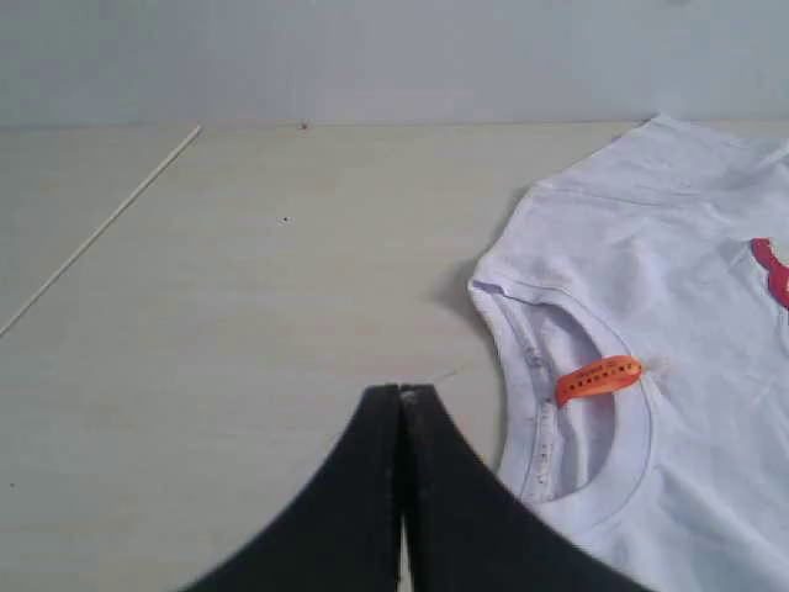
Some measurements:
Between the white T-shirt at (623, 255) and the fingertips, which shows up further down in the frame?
The fingertips.

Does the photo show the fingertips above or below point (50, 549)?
Above.

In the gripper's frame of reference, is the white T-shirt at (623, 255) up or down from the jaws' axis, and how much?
Down by 3.0 inches.

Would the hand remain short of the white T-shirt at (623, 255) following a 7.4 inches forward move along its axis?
Yes.

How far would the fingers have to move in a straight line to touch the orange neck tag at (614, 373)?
Around 9.8 inches.

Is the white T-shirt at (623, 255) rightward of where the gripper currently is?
Yes.

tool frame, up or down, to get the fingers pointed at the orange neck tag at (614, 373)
Down.

